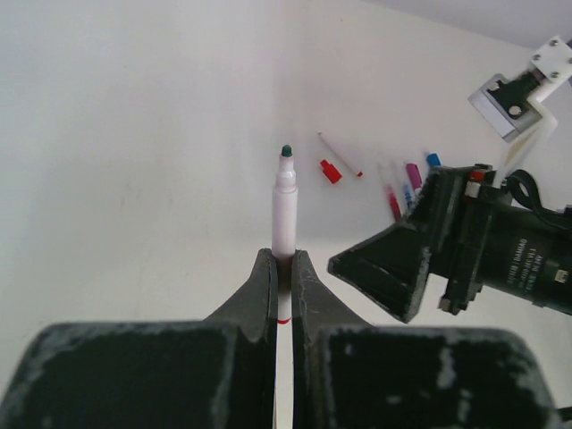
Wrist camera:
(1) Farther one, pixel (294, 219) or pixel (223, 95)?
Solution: pixel (223, 95)
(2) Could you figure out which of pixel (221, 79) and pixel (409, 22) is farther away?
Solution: pixel (409, 22)
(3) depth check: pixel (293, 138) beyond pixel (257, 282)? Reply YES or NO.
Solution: YES
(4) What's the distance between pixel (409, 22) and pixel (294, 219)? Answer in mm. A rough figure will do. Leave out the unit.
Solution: 699
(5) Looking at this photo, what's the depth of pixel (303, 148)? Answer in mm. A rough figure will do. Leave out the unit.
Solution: 476
